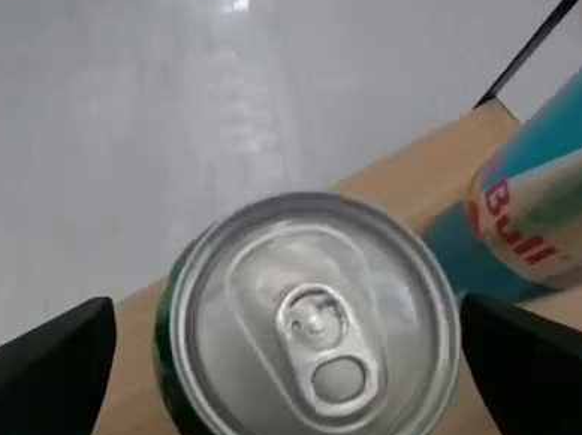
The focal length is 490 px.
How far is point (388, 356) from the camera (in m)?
0.093
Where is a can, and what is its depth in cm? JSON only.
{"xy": [308, 329], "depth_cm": 9.3}
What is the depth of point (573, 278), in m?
0.146
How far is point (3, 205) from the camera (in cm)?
27.7
